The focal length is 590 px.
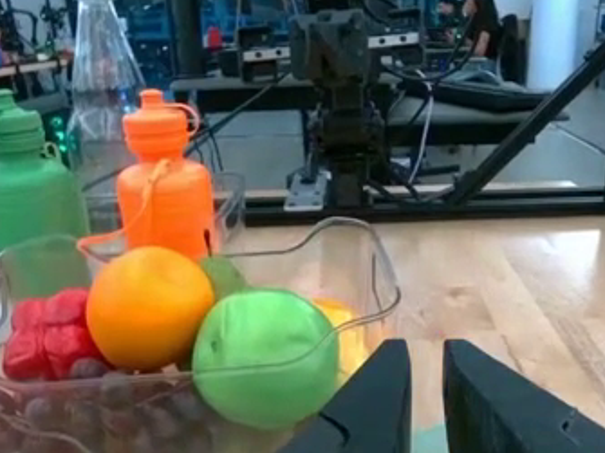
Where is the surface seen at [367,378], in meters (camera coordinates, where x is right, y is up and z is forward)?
(0.010, -0.023, 0.086)

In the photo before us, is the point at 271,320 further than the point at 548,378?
No

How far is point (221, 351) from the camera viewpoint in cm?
29.0

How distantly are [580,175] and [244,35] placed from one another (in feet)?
1.740

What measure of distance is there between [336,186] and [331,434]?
71.0 centimetres

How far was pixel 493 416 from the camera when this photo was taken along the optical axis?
71 mm

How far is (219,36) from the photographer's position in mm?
1256

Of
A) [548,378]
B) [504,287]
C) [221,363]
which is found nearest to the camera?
[221,363]

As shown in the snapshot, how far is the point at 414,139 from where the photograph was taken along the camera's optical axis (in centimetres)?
115.2

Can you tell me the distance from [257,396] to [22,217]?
29.8 centimetres

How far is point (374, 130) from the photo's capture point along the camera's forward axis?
74.4 centimetres

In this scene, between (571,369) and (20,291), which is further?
(20,291)

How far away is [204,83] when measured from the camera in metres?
1.233

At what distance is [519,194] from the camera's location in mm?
787

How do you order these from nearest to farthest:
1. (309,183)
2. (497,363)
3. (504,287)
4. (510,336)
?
(497,363)
(510,336)
(504,287)
(309,183)

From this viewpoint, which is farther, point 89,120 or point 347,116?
point 347,116

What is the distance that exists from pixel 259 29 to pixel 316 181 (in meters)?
0.305

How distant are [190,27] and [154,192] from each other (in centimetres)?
86.1

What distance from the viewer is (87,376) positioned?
33.4 centimetres

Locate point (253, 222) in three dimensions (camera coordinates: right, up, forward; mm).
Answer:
(-61, 4, 776)

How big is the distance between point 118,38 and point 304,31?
160mm

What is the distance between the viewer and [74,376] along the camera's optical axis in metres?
0.338

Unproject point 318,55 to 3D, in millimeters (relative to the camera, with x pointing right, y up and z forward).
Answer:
(16, 154, 538)
